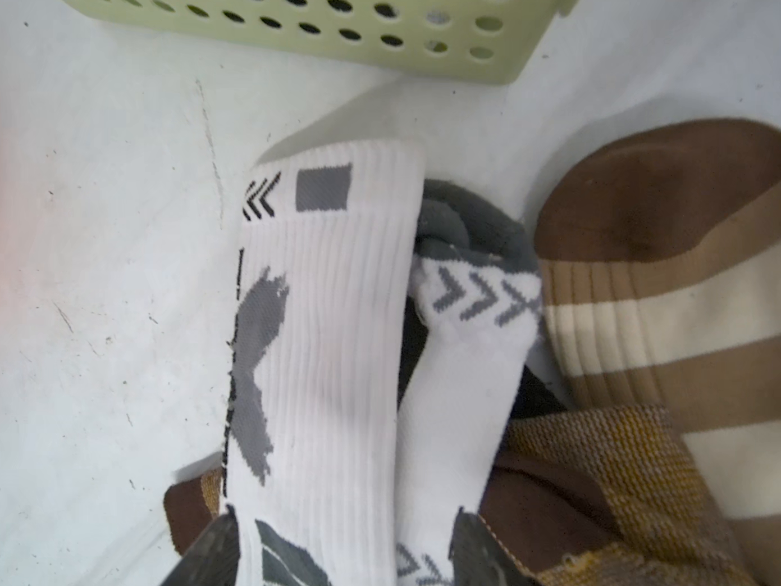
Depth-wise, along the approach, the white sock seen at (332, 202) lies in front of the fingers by three inches.
